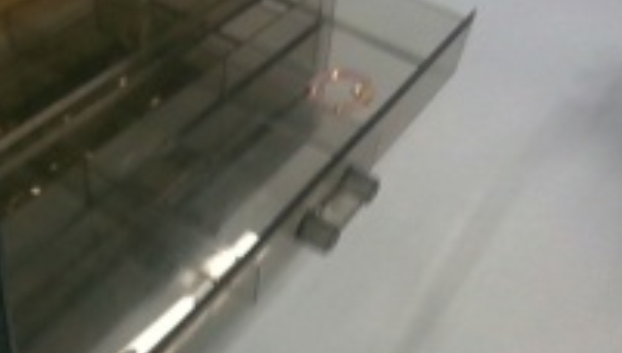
Prompt: Which one is less deep in the scene, the box @ [69, 116] or the spot at pixel [595, 221]? Return JSON.
Response: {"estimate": "box @ [69, 116]"}

Prompt: Hey, which is nearer the camera, the spot at pixel [533, 335] or the spot at pixel [320, 199]? Return JSON.
Response: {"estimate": "spot at pixel [320, 199]"}

Prompt: distance the box @ [69, 116] and the spot at pixel [595, 221]
I need it in mm. Roughly is fine. Return JSON.
Response: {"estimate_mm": 259}

Prompt: What is the depth value of the spot at pixel [196, 174]? I need it in mm. Roughly is fine. Return JSON.
Response: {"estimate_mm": 270}

Prompt: Who's closer to the camera, the spot at pixel [258, 116] or the spot at pixel [205, 60]? Return JSON.
Response: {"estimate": "spot at pixel [205, 60]"}

Prompt: Range to the spot at pixel [459, 156]? I need it in mm. Roughly is fine. Return JSON.
Response: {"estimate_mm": 364}

Prompt: The spot at pixel [258, 116] is how far from the spot at pixel [533, 335]? I need it in mm. Roughly is fine. Return JSON.
Response: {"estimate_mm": 150}

Prompt: Between the spot at pixel [320, 199] and the spot at pixel [196, 174], what's the distance? I need it in mm. Roughly is fine. Return JSON.
Response: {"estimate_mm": 86}

